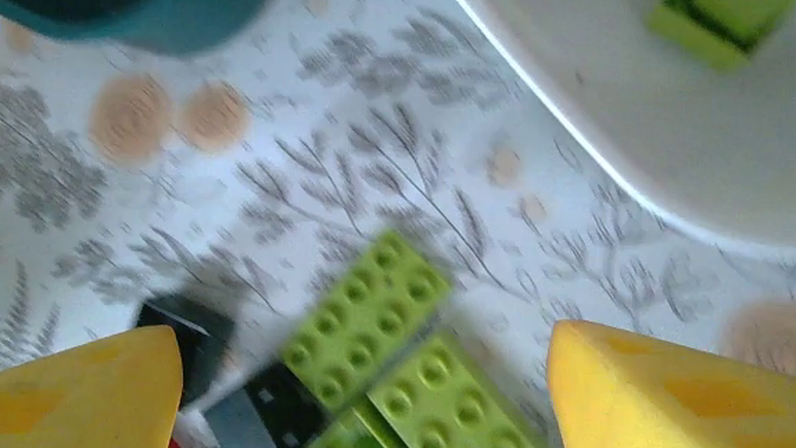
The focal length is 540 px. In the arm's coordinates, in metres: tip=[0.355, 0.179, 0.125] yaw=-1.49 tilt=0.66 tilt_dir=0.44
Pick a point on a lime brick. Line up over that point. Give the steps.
Lime brick: at (391, 290)
Where the gripper would land: (437, 294)
Gap right in the image ≈ -0.016 m
Gap up in the image ≈ 0.001 m
Image right, in the arm's axes = (cos(yaw), sin(yaw)) = (cos(-1.49), sin(-1.49)) = (0.081, -0.997)
Image up, in the arm's axes = (-sin(yaw), cos(yaw)) = (0.997, 0.081)
Move = gap right · image right + gap up · image up = -0.016 · (0.081, -0.997) + 0.001 · (0.997, 0.081) = (0.000, 0.016) m
Goal = tip + move = (0.355, 0.179) + (0.000, 0.016) = (0.355, 0.195) m
Distance to move = √(0.000² + 0.016²) = 0.016 m
Lined up already (within 0.02 m)? 0.016 < 0.02, so yes
